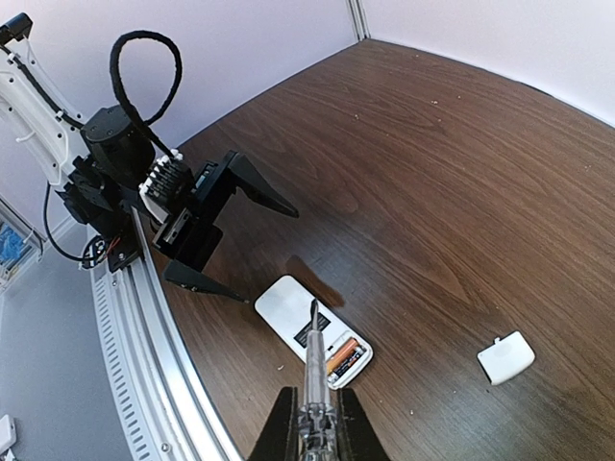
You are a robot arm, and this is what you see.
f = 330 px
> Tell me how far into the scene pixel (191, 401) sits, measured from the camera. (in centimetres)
Roughly 31 cm.
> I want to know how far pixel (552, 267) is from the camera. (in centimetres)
Roughly 28 cm from the viewpoint.
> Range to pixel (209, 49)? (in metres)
Pixel (209, 49) sits about 0.62 m away.
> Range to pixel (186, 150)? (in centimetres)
That's 64 cm.
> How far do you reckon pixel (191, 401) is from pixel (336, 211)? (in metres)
I'd say 0.29 m.
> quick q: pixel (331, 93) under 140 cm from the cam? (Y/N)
Y.
